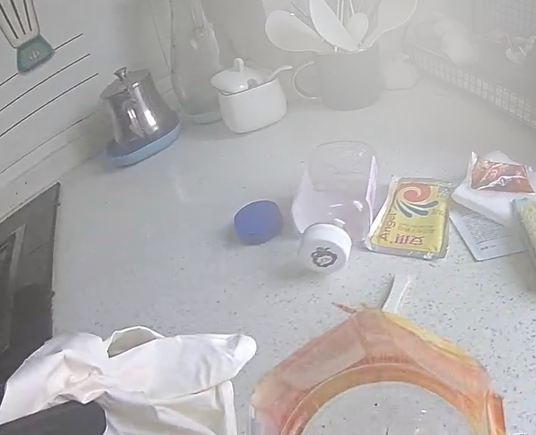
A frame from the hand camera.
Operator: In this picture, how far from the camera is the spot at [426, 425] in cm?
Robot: 6.9 cm
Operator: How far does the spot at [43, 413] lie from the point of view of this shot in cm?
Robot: 12.1 cm
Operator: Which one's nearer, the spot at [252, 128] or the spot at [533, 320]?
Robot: the spot at [533, 320]
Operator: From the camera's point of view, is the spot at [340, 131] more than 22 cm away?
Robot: yep
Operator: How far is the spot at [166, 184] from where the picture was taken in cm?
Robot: 53.6 cm
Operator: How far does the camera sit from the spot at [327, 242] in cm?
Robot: 31.3 cm
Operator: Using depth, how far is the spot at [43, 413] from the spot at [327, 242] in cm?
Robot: 23.2 cm
